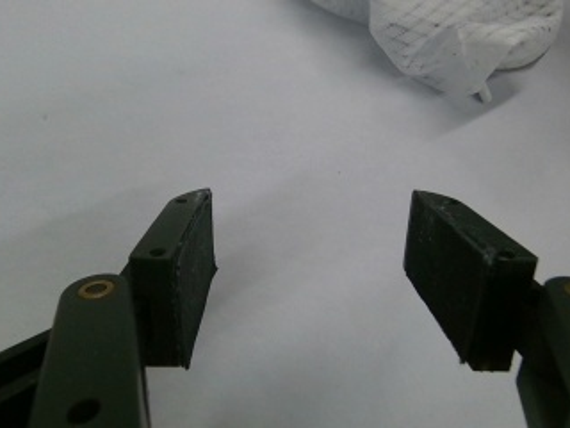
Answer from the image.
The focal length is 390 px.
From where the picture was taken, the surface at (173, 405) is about 11.3 cm away.
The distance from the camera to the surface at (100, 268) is 12.2 cm.
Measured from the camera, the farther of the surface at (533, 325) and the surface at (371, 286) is the surface at (371, 286).
